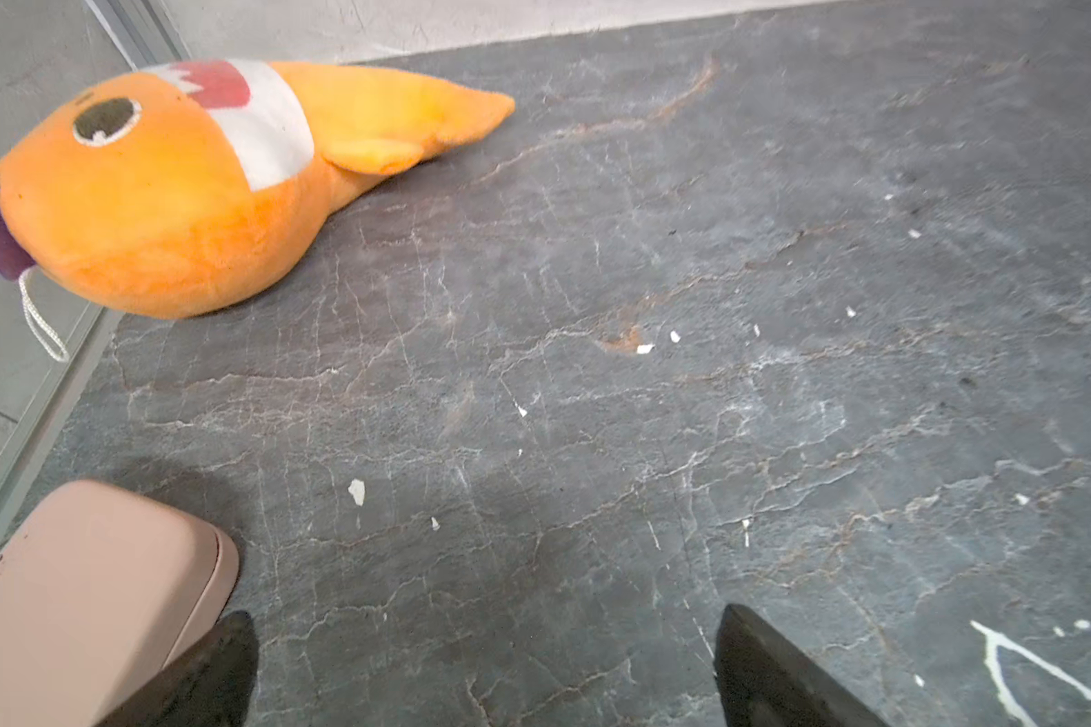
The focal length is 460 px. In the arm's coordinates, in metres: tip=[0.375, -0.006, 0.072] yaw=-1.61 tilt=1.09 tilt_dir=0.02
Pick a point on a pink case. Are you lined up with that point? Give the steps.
Pink case: pixel (41, 630)
Going straight down, the gripper lands at: (511, 671)
Offset right in the image ≈ -0.139 m
Offset up in the image ≈ 0.010 m
Image right, in the arm's axes = (cos(yaw), sin(yaw)) = (cos(-1.61), sin(-1.61)) = (-0.039, -0.999)
Image up, in the arm's axes = (-sin(yaw), cos(yaw)) = (0.999, -0.039)
Move = offset right × image right + offset up × image up = -0.139 × (-0.039, -0.999) + 0.010 × (0.999, -0.039) = (0.015, 0.138) m
Target = tip + move = (0.375, -0.006) + (0.015, 0.138) = (0.390, 0.132) m
Distance to move = √(0.015² + 0.138²) = 0.139 m
Lined up (within 0.02 m)? 0.139 ≥ 0.02, so no
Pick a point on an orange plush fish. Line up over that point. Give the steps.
Orange plush fish: pixel (185, 192)
Going straight down, the gripper lands at: (511, 671)
Offset right in the image ≈ -0.113 m
Offset up in the image ≈ 0.143 m
Image right, in the arm's axes = (cos(yaw), sin(yaw)) = (cos(-1.61), sin(-1.61)) = (-0.039, -0.999)
Image up, in the arm's axes = (-sin(yaw), cos(yaw)) = (0.999, -0.039)
Move = offset right × image right + offset up × image up = -0.113 × (-0.039, -0.999) + 0.143 × (0.999, -0.039) = (0.147, 0.107) m
Target = tip + move = (0.375, -0.006) + (0.147, 0.107) = (0.522, 0.101) m
Distance to move = √(0.147² + 0.107²) = 0.182 m
Lined up before moving (within 0.02 m)? 0.182 ≥ 0.02, so no
